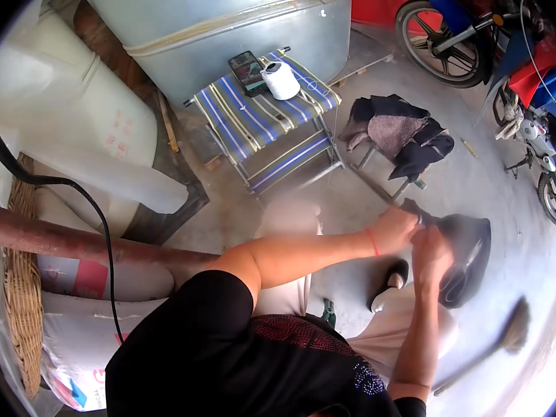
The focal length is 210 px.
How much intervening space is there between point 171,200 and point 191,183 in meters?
0.233

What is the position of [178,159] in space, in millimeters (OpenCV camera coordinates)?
(-488, -241, 955)

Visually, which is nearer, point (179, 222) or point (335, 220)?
point (335, 220)

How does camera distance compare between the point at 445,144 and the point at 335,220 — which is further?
the point at 335,220

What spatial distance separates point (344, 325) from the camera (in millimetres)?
682

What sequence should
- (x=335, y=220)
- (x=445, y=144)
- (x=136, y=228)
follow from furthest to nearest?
1. (x=136, y=228)
2. (x=335, y=220)
3. (x=445, y=144)

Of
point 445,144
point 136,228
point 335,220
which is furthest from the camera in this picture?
point 136,228

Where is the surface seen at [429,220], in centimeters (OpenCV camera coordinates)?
(24.9, 1.9, 28.6)

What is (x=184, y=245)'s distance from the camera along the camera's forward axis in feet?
2.754

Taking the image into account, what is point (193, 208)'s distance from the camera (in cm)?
89.3

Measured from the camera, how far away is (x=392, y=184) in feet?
2.450

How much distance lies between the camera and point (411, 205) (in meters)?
0.325

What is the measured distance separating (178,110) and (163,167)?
0.340 metres

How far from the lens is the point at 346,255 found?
0.304 m

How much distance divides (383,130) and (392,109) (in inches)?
2.97

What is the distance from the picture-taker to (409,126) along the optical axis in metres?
0.506

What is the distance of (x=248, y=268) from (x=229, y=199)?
62.8cm

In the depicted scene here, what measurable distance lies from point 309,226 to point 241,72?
1.610 ft

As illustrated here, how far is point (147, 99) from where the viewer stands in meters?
1.054

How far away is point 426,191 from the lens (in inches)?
28.35

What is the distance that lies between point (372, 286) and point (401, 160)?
457 millimetres

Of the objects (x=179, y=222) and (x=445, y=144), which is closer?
(x=445, y=144)

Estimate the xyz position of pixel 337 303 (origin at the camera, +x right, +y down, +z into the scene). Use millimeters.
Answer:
(218, 350, 713)
